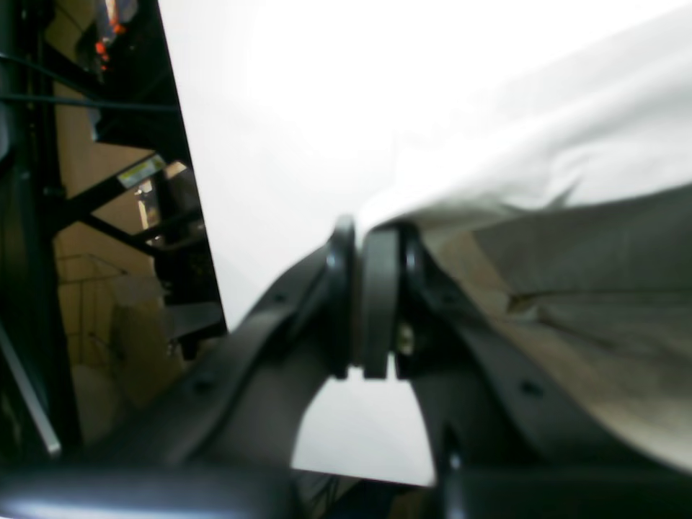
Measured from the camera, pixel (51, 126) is 496 millimeters away.
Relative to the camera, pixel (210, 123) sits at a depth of 363 millimeters.
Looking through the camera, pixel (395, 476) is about 269 millimeters away.
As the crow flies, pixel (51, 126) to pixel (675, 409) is 648 millimeters.
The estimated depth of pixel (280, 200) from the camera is 316 millimeters.
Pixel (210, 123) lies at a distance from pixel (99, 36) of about 813 millimeters.
